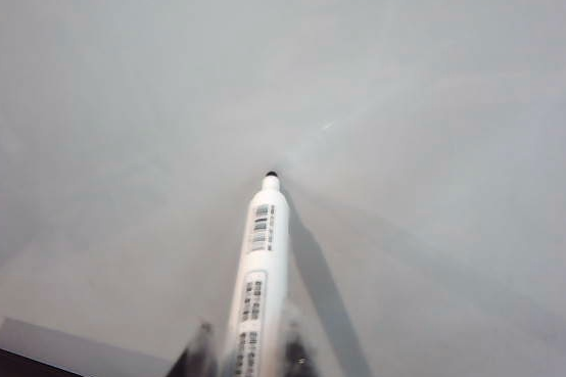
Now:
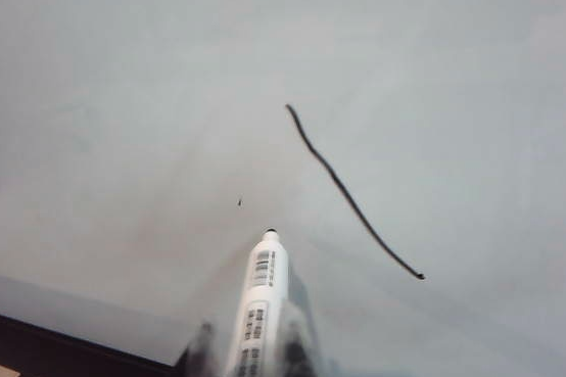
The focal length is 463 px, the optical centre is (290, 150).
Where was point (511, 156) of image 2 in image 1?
[474, 207]
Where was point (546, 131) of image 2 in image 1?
[500, 182]
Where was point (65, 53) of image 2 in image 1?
[90, 138]
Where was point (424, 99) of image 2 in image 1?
[384, 159]
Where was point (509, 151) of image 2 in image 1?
[471, 202]
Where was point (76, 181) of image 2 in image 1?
[112, 246]
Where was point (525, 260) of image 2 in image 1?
[514, 307]
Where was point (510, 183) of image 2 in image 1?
[480, 232]
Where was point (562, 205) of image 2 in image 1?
[535, 252]
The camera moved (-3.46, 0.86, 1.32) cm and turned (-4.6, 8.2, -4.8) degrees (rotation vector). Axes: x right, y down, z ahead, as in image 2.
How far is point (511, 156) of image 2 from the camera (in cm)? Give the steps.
In image 1: (474, 207)
Lens distortion: small
With the camera's turn undone = (474, 207) rotated by (4.6, -8.2, 4.8) degrees = (396, 180)
Shift in x = 396 − 511 = -115 px
Pixels from centre = 396 − 290 = 106 px
Depth = (focal length × move right − pixels from centre × move ahead) ÷ shift = (463 × (-3.46) − 106 × 1.32) ÷ (-115) = (-1601.98 − 139.92) ÷ (-115) = -1741.9 ÷ (-115) = 15.1 cm
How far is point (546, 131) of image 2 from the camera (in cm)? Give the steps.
In image 1: (500, 182)
Lens distortion: small
With the camera's turn undone = (500, 182) rotated by (4.6, -8.2, 4.8) degrees = (422, 158)
Shift in x = 422 − 546 = -124 px
Pixels from centre = 422 − 290 = 132 px
Depth = (focal length × move right − pixels from centre × move ahead) ÷ shift = (463 × (-3.46) − 132 × 1.32) ÷ (-124) = (-1601.98 − 174.24) ÷ (-124) = -1776.22 ÷ (-124) = 14.3 cm
